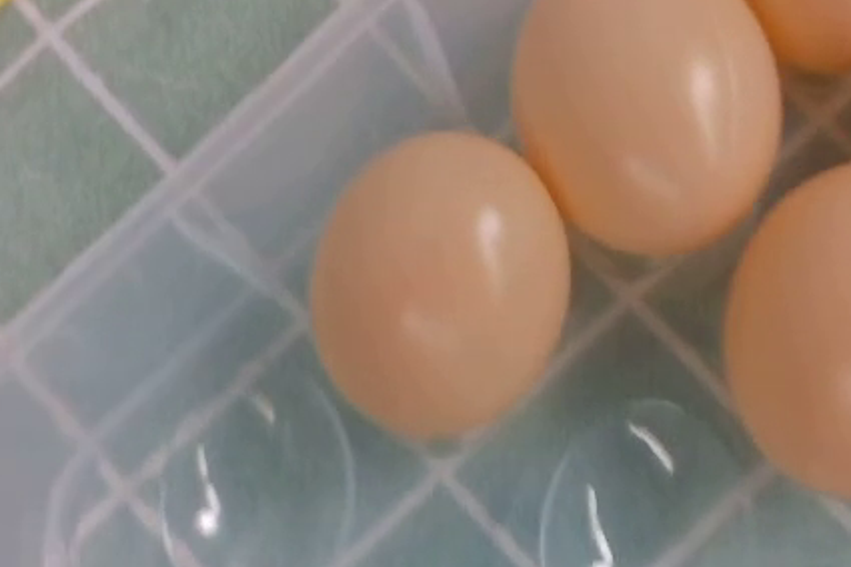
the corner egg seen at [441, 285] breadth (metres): 0.04
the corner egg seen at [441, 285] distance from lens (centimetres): 18
